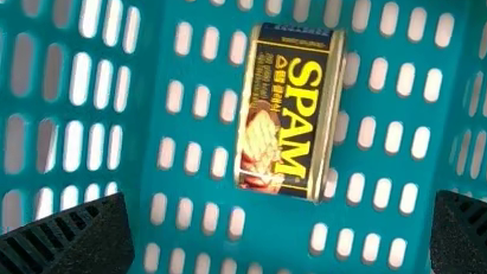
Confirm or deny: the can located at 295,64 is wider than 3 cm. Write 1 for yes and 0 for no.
1
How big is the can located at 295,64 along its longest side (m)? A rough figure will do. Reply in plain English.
Along its longest axis, the can located at 295,64 measures 0.09 m.
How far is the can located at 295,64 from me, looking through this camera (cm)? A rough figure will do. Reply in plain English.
In camera coordinates, the can located at 295,64 has a depth of 25 cm.
